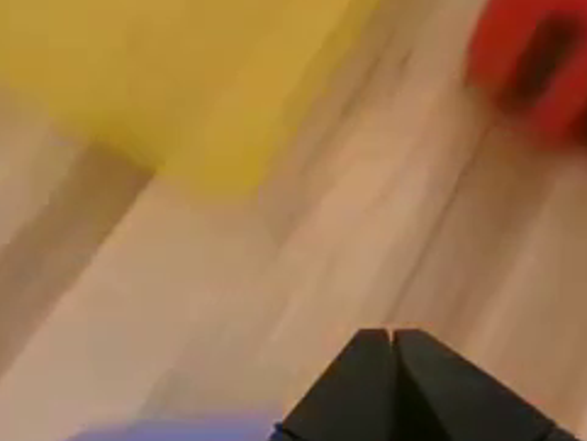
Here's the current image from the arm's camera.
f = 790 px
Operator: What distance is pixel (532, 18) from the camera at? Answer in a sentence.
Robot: In this image, the depth of pixel (532, 18) is roughly 26.5 cm.
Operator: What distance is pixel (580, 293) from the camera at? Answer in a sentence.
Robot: In this image, the depth of pixel (580, 293) is roughly 29.0 cm.
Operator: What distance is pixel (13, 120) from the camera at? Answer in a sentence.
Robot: In this image, the depth of pixel (13, 120) is roughly 29.8 cm.
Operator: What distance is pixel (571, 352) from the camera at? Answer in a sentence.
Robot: In this image, the depth of pixel (571, 352) is roughly 28.0 cm.
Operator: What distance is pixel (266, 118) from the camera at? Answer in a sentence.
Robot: In this image, the depth of pixel (266, 118) is roughly 30.8 cm.
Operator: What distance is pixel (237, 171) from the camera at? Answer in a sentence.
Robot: In this image, the depth of pixel (237, 171) is roughly 29.7 cm.
